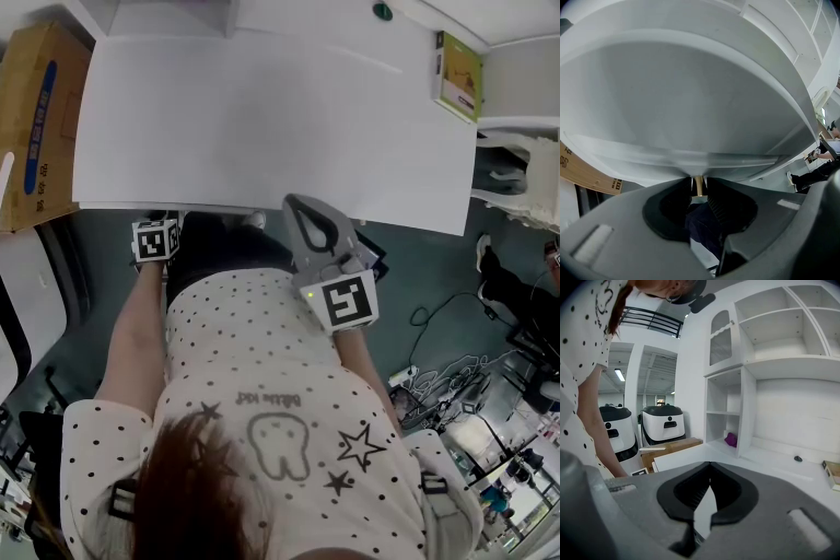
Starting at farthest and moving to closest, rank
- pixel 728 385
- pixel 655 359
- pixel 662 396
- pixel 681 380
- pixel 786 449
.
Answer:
pixel 662 396, pixel 655 359, pixel 681 380, pixel 728 385, pixel 786 449

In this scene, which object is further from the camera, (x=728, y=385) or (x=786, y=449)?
(x=728, y=385)

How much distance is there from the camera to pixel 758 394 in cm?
48.1

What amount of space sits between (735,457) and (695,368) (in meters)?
1.16

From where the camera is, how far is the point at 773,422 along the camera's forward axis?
41.2 centimetres

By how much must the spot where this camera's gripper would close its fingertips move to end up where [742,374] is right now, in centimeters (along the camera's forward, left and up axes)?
(23.6, -19.4, 28.0)

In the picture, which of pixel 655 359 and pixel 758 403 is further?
pixel 655 359

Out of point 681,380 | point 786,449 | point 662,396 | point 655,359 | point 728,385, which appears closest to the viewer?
point 786,449

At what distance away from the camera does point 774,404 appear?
0.40 metres

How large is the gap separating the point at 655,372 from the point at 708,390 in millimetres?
3329

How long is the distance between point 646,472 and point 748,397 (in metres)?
0.57

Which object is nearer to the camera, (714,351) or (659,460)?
(659,460)

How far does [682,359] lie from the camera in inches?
55.24

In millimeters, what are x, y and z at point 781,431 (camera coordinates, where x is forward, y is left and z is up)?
(372, -506, -75)

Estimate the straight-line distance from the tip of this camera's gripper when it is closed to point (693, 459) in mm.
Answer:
352

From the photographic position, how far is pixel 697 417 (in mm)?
1065

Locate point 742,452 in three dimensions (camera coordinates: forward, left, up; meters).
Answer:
(0.433, -0.252, -0.193)

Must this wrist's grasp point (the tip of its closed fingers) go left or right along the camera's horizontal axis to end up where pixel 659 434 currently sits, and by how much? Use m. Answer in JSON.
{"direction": "left", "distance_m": 0.476}

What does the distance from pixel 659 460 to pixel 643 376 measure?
13.056 feet

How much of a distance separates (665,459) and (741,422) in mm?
445

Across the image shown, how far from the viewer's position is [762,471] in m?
0.27

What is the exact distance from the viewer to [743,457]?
39.2 cm

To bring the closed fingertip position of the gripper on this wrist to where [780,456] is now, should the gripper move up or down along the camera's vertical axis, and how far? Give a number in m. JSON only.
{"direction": "down", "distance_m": 0.168}

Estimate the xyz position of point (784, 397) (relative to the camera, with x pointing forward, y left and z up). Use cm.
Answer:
(34.5, -50.6, 14.3)

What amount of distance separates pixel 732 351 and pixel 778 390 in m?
0.37

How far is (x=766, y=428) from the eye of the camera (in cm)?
45.0

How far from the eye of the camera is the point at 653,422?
0.89 m
